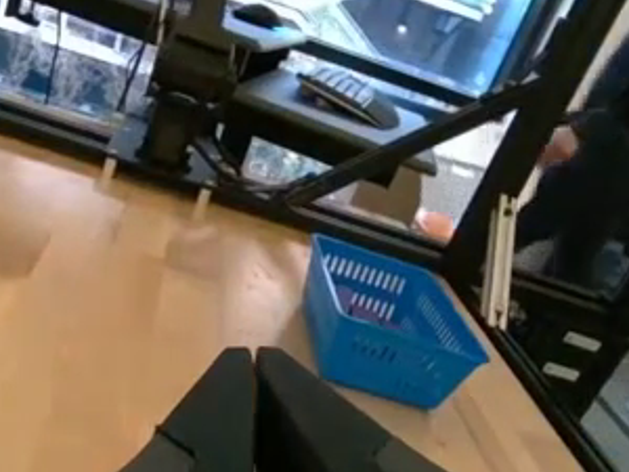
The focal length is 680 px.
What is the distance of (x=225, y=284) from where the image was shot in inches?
23.12

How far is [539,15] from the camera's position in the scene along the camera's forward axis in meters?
3.629

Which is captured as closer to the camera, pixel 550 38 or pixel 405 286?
pixel 405 286

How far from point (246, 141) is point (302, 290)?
561mm

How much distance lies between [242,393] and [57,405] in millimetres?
305

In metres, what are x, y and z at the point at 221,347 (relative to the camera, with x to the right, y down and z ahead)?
(-0.068, 0.080, 0.484)

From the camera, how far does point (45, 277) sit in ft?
1.534

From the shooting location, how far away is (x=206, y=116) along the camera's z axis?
0.729 m

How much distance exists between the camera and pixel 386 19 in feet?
11.879

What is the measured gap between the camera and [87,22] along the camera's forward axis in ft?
3.692

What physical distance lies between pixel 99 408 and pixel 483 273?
0.574 metres

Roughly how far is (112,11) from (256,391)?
3.754ft

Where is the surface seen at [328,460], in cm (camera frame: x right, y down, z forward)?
(0.1, 2.2, 6.8)

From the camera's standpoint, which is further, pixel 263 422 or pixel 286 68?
pixel 286 68

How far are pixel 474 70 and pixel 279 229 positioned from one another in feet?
10.618

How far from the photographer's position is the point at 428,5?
11.907 feet

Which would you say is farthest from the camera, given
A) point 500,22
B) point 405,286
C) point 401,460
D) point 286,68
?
point 500,22

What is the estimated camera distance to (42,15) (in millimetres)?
1179

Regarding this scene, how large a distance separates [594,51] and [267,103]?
509 millimetres

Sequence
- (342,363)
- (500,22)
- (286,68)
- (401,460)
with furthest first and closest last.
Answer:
(500,22)
(286,68)
(342,363)
(401,460)

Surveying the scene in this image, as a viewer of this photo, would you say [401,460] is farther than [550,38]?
No

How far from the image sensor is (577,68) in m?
0.771

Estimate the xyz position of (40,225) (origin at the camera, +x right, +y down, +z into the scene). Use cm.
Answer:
(-23.1, -0.9, 54.4)
